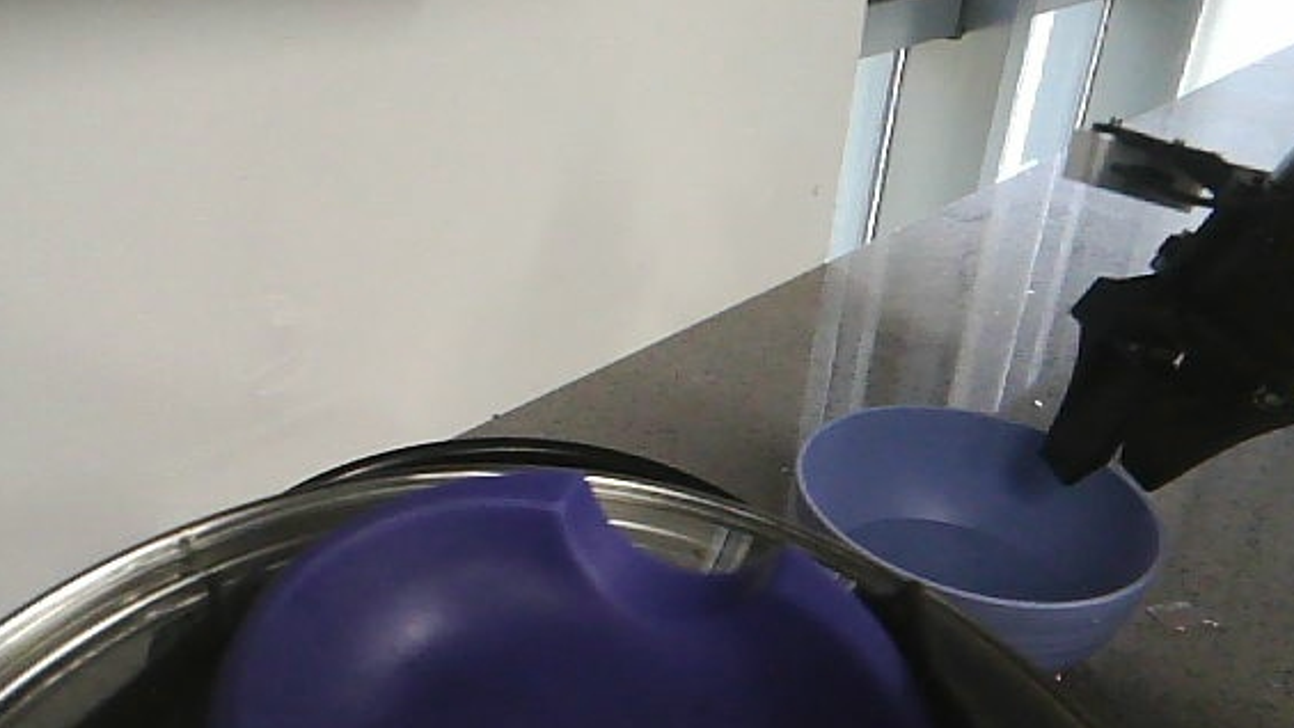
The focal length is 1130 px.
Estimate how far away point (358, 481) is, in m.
0.183
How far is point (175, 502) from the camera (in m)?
0.493
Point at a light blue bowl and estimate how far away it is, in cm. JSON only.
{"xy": [947, 493], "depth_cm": 54.9}
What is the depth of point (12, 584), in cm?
45.3
